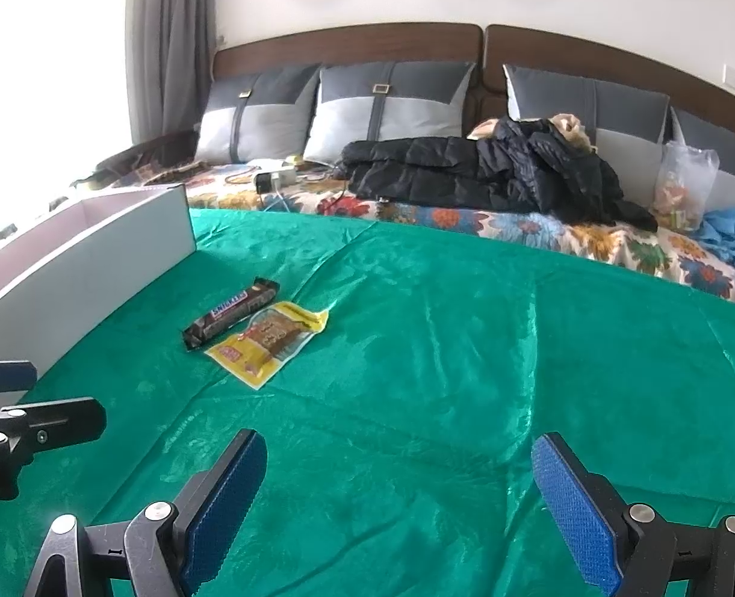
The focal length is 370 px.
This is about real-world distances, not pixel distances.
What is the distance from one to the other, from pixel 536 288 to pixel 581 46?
116.4 centimetres

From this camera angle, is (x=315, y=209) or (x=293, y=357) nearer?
(x=293, y=357)

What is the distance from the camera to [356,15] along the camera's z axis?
1193 mm

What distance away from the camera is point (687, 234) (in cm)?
77.6

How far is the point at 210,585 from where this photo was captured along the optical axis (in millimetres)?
136

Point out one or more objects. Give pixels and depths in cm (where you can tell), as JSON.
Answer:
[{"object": "packet", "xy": [266, 341], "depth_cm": 29.6}, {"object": "black jacket", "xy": [491, 176], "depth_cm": 85.8}, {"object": "bar", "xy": [230, 312], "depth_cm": 32.6}, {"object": "clear bag", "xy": [684, 182]}, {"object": "floral bedspread", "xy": [521, 230], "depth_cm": 72.4}]

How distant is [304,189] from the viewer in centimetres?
95.6

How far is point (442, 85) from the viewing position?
3.532 feet

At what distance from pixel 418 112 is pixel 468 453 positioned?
112.3cm

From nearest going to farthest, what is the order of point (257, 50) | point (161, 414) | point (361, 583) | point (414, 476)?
point (361, 583) < point (414, 476) < point (161, 414) < point (257, 50)

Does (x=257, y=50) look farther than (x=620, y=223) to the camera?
Yes

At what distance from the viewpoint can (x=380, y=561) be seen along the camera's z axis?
15.2 cm

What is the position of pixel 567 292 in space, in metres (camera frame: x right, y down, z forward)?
(0.216, -0.011, 0.363)

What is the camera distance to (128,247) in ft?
1.22

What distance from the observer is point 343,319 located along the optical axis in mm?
332

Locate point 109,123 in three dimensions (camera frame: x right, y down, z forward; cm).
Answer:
(-128.9, -90.0, 137.1)

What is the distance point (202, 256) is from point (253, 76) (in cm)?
125.3

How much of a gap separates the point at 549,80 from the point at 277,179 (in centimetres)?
90.0
